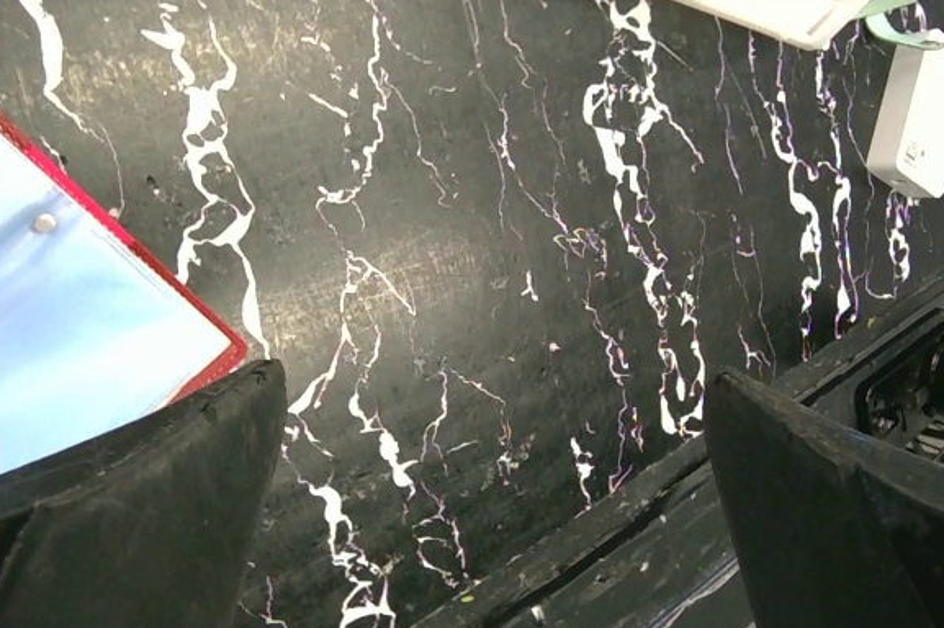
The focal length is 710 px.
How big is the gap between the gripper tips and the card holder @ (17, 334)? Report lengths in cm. 17.5
